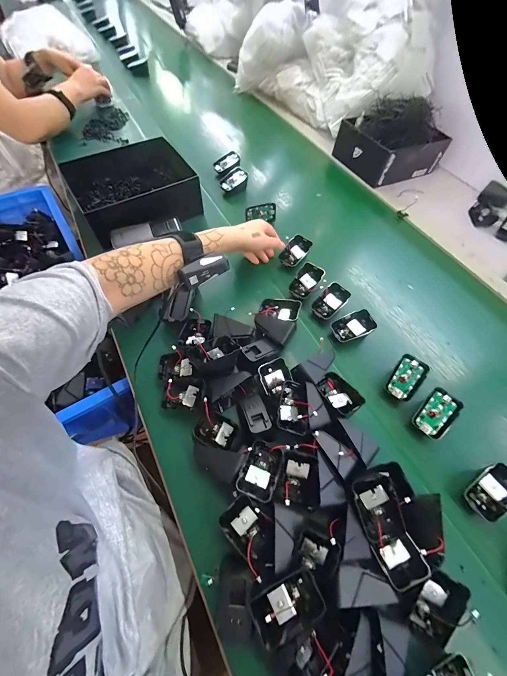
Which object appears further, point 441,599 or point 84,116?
point 84,116

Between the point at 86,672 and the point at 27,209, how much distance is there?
91.1cm

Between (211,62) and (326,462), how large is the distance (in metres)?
1.671

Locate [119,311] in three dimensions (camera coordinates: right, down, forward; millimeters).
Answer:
(-170, -34, 352)

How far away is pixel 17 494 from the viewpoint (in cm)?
20.4

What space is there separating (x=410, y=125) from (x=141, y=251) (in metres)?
0.728

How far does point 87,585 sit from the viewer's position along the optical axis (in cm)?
21.8

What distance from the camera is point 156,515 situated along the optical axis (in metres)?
0.394

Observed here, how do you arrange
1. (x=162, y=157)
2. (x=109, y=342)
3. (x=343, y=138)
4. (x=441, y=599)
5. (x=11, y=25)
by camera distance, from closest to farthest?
(x=441, y=599), (x=109, y=342), (x=162, y=157), (x=343, y=138), (x=11, y=25)

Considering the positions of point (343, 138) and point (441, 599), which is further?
point (343, 138)

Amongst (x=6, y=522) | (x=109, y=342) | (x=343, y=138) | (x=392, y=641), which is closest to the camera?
(x=6, y=522)

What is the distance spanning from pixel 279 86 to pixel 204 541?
1.219 meters

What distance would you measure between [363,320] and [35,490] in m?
0.465

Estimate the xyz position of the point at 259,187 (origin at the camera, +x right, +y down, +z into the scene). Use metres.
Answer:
(0.028, -0.670, 1.236)

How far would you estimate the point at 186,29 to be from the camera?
1.314 meters

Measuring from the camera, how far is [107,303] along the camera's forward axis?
1.026 feet

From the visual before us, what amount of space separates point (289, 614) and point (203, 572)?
0.102m

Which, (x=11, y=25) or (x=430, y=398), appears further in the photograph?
(x=11, y=25)

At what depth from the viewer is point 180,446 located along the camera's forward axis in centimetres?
38.9

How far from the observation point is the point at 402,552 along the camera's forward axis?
32.0 centimetres

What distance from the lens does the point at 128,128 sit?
85.1 centimetres

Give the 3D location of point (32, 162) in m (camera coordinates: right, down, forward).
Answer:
(-0.684, -0.543, 0.862)

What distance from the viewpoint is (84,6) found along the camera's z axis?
150.4cm
